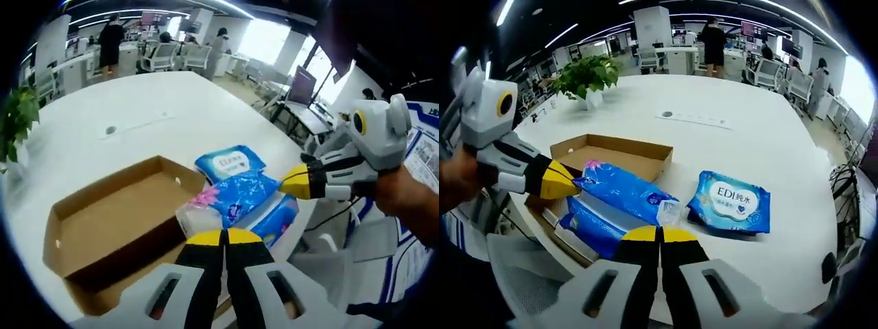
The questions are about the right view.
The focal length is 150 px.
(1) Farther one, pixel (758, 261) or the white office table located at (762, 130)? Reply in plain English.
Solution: Of pixel (758, 261) and the white office table located at (762, 130), the one with the larger depth is the white office table located at (762, 130).
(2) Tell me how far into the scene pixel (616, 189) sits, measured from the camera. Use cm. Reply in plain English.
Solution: The camera sees pixel (616, 189) at a depth of 13.9cm.
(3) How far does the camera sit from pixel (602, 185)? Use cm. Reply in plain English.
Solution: Measured from the camera, pixel (602, 185) is 14.2cm away.
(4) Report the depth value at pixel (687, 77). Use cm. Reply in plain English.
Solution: In this image, the depth of pixel (687, 77) is roughly 87.3cm.
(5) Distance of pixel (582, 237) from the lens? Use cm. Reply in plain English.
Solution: Pixel (582, 237) has a depth from the camera of 11.8cm.
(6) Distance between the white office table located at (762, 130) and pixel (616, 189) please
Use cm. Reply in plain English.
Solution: The vector from the white office table located at (762, 130) to pixel (616, 189) has a length of 53.8cm.
